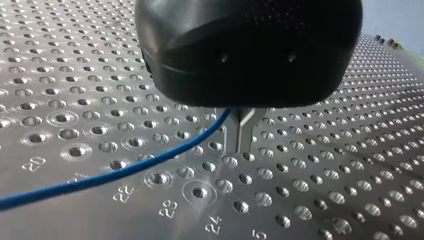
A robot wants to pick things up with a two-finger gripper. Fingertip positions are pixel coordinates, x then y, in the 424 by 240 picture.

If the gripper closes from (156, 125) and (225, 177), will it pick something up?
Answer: Yes

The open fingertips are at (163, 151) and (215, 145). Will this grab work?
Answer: No

